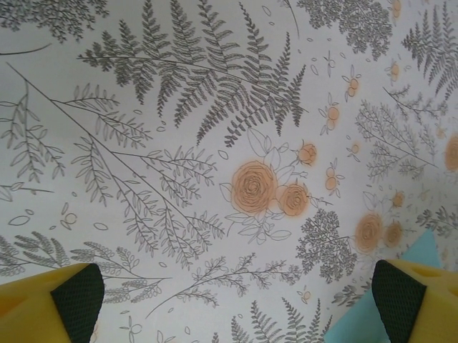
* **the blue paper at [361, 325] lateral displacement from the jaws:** right 134 mm
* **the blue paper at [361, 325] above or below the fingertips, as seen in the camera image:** below
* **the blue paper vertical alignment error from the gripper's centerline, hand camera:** down 199 mm
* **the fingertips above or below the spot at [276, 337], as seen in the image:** above
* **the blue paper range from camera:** 288 mm
